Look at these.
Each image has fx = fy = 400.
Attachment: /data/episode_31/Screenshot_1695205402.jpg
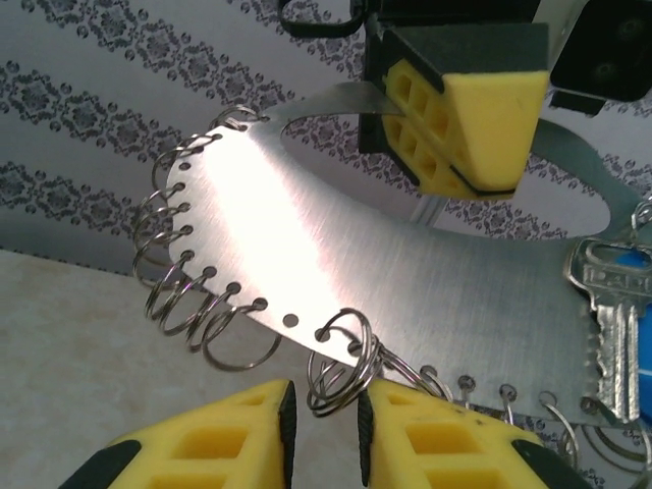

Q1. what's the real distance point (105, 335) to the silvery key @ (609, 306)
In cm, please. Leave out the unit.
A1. 53

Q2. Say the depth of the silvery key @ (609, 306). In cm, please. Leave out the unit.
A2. 11

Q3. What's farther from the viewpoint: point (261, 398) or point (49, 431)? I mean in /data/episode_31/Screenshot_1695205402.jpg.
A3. point (49, 431)

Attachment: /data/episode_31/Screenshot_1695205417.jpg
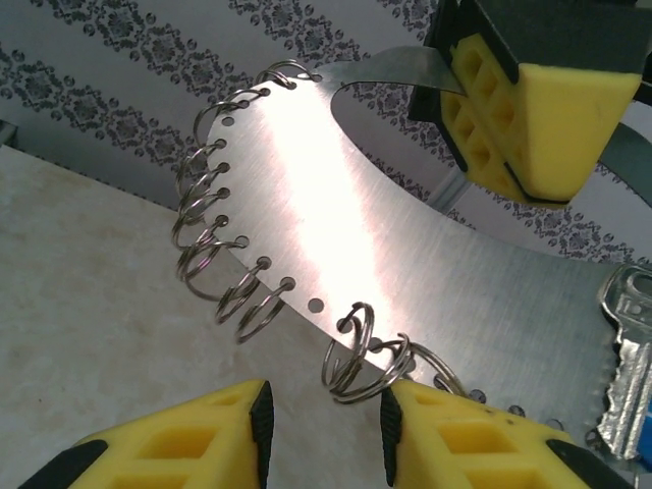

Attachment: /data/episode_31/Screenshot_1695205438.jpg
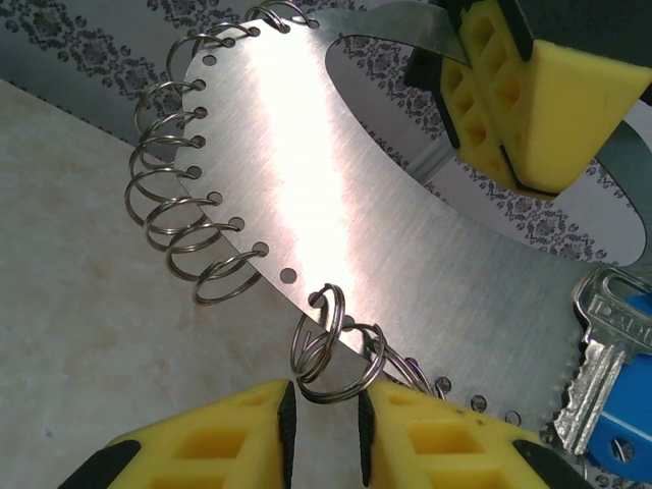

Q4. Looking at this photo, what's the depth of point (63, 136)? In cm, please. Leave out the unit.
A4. 50

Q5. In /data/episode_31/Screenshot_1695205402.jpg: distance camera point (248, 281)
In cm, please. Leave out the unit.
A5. 11

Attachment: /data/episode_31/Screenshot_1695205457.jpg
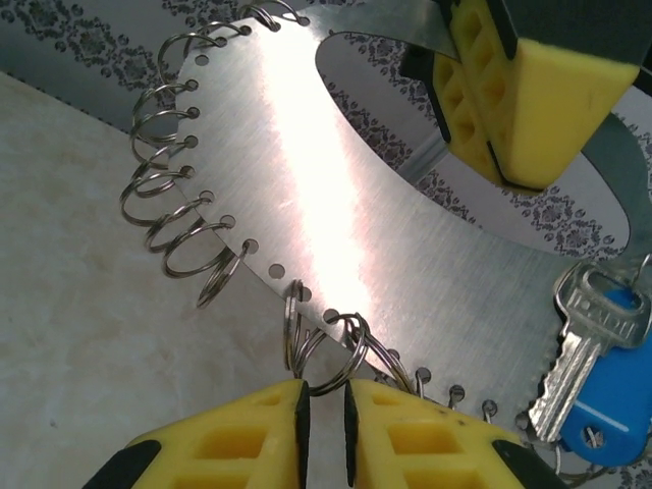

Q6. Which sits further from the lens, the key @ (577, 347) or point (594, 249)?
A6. point (594, 249)

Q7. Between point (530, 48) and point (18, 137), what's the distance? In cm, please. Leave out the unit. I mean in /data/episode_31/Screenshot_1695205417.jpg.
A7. 69

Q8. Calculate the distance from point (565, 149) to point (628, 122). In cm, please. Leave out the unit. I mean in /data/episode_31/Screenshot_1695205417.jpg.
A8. 69

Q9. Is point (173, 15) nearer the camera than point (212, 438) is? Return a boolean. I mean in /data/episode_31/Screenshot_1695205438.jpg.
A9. false

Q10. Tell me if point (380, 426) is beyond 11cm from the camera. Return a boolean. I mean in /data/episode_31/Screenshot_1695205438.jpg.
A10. false

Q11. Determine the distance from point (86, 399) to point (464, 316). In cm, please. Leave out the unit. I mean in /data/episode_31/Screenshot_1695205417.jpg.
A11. 34

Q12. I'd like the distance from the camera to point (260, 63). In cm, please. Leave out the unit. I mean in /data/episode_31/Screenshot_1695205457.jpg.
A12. 13

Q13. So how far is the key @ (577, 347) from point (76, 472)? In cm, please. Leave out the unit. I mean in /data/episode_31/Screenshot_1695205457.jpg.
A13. 31

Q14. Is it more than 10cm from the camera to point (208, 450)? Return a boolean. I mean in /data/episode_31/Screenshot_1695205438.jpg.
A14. false

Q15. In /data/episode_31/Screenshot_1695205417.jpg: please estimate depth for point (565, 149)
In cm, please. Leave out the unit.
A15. 12

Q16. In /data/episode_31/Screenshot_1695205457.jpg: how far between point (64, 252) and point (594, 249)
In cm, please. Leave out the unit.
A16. 69

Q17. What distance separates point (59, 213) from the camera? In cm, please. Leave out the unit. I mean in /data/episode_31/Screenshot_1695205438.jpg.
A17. 42

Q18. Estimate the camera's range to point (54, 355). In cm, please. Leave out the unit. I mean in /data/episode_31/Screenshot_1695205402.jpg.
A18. 43

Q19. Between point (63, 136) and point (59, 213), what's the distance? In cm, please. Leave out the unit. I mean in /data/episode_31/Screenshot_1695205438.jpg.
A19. 15

